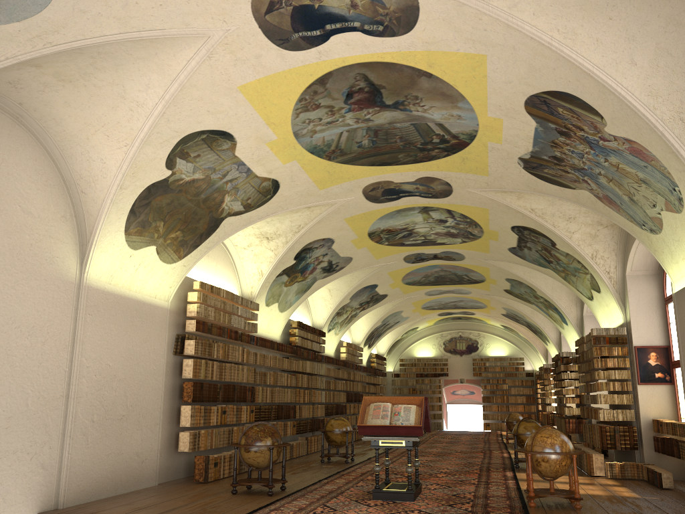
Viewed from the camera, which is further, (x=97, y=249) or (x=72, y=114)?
(x=97, y=249)

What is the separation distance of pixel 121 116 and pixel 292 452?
42.6ft

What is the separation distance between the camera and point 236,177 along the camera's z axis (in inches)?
516

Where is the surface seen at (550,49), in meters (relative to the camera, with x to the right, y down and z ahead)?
(3.02, -3.18, 8.60)

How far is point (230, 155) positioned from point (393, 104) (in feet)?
11.5

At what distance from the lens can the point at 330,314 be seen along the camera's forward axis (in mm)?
25935

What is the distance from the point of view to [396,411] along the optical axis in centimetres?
1164

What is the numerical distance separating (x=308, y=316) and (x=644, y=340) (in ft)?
45.4

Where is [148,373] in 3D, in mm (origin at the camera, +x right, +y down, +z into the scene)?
(-4357, 2336, 13299)

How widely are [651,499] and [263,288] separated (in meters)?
11.8

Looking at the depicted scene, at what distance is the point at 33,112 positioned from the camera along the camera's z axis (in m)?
9.97

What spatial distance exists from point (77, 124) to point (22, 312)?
11.0 ft

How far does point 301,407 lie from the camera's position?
869 inches

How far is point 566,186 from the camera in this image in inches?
507

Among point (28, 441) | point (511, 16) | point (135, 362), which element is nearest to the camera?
point (511, 16)

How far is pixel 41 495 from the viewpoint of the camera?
33.2 feet

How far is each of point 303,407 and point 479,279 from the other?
10.2 metres

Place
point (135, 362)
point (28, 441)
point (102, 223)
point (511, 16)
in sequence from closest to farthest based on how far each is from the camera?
1. point (511, 16)
2. point (28, 441)
3. point (102, 223)
4. point (135, 362)

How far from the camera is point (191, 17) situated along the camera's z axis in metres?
8.50

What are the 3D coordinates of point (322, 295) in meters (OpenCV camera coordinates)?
(-0.85, 1.14, 25.52)

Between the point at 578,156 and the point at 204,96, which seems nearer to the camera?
the point at 204,96

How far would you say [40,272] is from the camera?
10345mm
